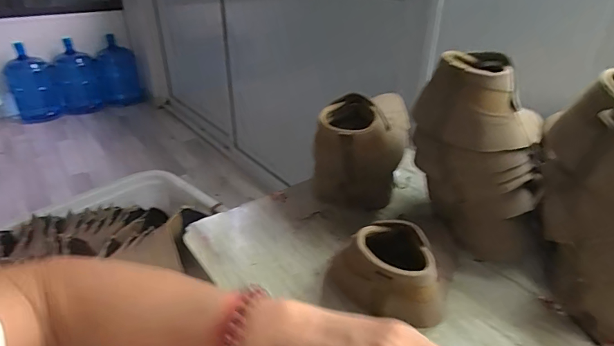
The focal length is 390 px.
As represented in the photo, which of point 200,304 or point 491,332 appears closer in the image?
point 200,304

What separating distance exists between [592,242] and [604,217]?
39mm

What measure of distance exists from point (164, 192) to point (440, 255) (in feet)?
2.761

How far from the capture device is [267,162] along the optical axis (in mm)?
2142

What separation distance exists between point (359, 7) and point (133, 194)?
1134mm

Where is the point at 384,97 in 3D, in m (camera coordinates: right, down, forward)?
(0.163, -0.160, 0.822)

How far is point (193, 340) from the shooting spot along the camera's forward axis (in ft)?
0.867

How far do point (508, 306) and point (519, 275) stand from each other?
69 mm

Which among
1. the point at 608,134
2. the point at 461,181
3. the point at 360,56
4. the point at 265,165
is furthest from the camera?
the point at 265,165

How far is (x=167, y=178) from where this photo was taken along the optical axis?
120.2 centimetres

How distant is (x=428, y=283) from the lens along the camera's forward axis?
47.6cm

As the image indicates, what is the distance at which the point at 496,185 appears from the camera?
0.569 meters

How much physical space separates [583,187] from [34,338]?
0.578 m

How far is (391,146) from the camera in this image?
65.0cm

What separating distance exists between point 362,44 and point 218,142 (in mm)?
1118

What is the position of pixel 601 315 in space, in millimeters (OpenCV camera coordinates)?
(378, 183, 499)

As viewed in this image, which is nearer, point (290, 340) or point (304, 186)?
point (290, 340)

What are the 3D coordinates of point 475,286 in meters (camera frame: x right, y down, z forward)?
(0.263, 0.177, 0.606)

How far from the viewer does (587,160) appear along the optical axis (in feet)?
1.521

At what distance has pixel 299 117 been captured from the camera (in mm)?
2072

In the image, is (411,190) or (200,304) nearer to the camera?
(200,304)

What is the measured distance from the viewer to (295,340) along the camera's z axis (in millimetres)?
254

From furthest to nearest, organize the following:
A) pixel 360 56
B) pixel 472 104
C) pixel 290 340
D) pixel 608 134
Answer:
pixel 360 56 → pixel 472 104 → pixel 608 134 → pixel 290 340
